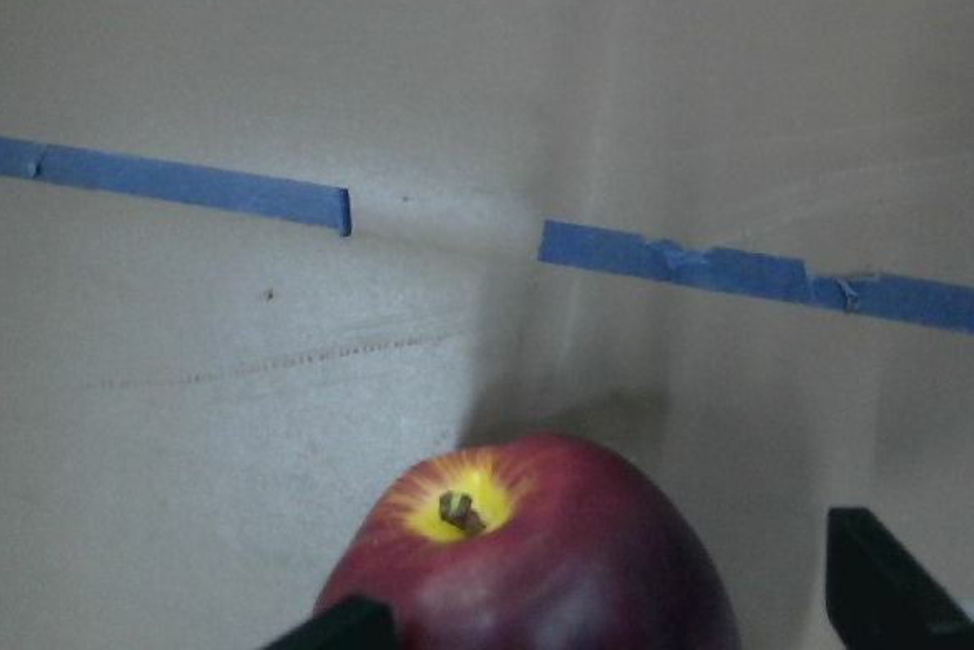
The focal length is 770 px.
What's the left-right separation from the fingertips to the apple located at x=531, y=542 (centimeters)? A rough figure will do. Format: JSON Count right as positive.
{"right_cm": -1}
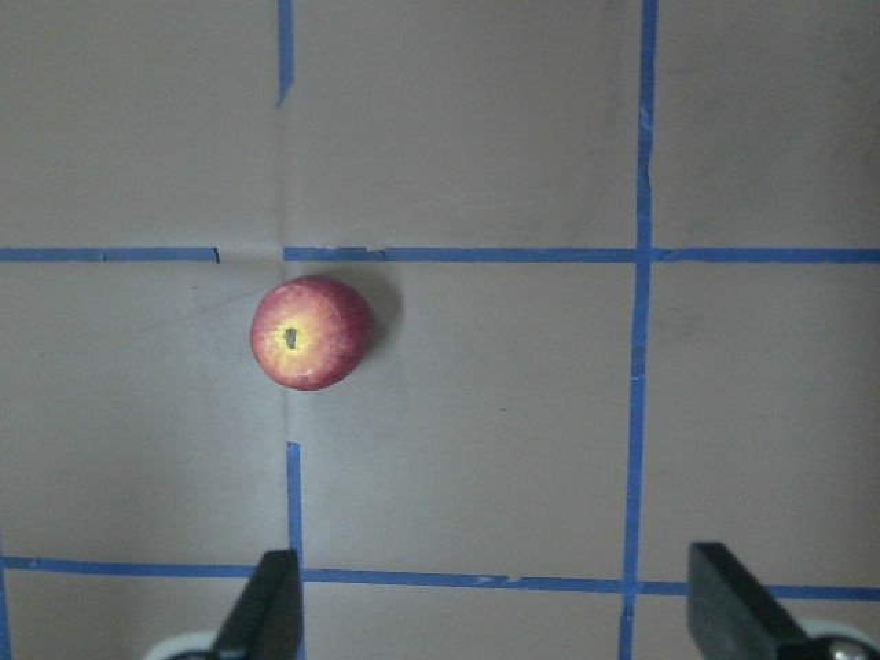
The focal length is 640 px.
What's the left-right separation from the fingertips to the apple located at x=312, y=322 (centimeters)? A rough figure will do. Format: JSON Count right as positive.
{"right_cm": -9}
